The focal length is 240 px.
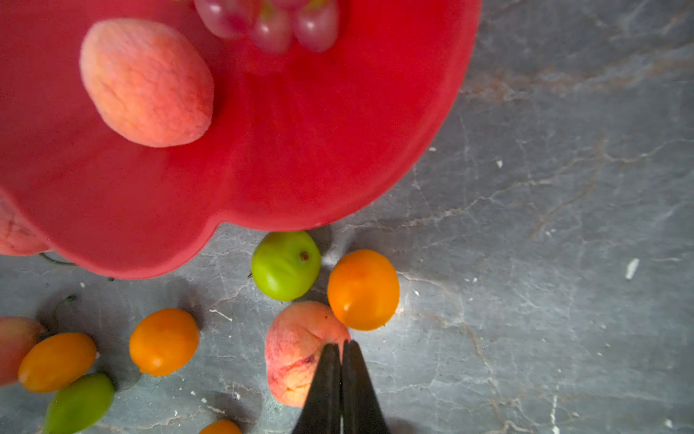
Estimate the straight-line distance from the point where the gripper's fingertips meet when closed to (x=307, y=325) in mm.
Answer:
20

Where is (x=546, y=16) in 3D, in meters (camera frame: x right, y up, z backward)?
(0.076, 0.069, -0.089)

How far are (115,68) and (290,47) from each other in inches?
2.29

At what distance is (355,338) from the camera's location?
0.136 meters

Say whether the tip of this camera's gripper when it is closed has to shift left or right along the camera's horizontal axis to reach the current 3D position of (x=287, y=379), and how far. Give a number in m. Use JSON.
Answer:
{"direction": "left", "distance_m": 0.021}

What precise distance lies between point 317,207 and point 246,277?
91mm

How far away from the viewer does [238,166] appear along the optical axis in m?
0.088

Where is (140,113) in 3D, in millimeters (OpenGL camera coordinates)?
(-69, 33, -84)

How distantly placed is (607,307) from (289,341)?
144 mm

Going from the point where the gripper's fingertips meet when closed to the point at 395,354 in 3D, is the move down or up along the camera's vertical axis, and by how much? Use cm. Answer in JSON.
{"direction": "down", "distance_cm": 2.1}

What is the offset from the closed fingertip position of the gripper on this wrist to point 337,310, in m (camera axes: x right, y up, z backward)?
(0.000, 0.012, -0.010)

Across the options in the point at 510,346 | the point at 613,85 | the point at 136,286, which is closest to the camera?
the point at 613,85

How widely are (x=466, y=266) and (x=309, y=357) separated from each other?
0.082m

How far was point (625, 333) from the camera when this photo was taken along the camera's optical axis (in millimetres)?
111

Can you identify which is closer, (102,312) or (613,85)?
(613,85)

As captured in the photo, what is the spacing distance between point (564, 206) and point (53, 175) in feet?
0.682

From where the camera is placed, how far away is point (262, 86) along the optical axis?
0.351ft

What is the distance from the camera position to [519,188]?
0.104 m

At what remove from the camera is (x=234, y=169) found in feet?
0.288

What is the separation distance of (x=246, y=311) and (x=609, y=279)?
18.0 centimetres

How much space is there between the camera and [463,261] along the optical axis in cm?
11.6

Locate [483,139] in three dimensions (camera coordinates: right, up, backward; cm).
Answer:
(6.1, 3.0, -10.2)

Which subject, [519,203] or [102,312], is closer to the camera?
[519,203]

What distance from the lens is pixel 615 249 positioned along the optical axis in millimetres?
104

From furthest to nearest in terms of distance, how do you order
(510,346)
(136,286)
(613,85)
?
(136,286)
(510,346)
(613,85)

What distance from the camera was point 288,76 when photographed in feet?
0.339
